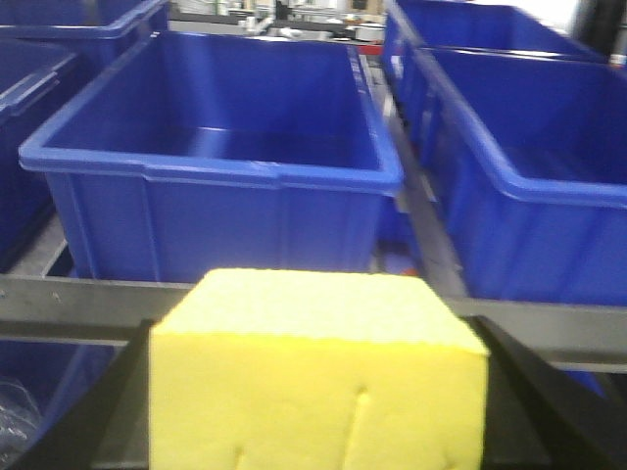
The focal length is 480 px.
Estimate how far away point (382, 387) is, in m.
0.078
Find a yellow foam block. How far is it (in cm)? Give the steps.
Location: (313, 392)
Endpoints: (149, 369), (487, 369)
Span in pixels = 487 - 149 = 338 px
Actual span ≈ 5.4 cm
Depth = focal length · actual span / span in pixels = 480 · 5.4 / 338 = 7.7 cm
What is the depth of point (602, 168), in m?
0.842
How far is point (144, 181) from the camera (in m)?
0.457
